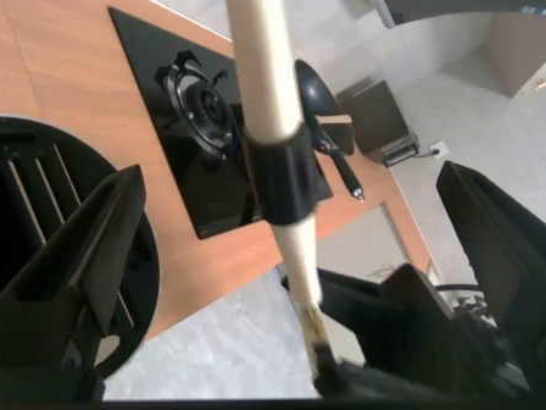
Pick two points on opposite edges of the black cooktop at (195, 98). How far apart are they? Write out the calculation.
True size: about 41.0 cm
Opposite edges: (169, 31), (244, 223)
Size in pixels = sqrt((244 - 169)^2 + (223 - 31)^2) = 206 px
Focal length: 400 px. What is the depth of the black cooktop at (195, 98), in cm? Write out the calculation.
Depth = focal length * true size / size in pixels = 400 * 41.0 / 206 = 79.6 cm
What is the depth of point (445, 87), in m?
2.225
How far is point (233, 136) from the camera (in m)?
0.832
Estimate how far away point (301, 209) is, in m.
0.126
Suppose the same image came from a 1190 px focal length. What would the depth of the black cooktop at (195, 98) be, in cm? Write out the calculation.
Depth = focal length * true size / size in pixels = 1190 * 41.0 / 206 = 236.8 cm
